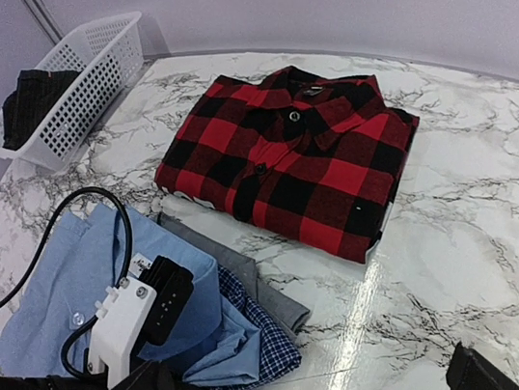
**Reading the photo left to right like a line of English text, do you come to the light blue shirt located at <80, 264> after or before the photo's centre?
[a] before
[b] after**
[a] before

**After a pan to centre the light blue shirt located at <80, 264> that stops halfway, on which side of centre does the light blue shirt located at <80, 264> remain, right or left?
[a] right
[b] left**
[b] left

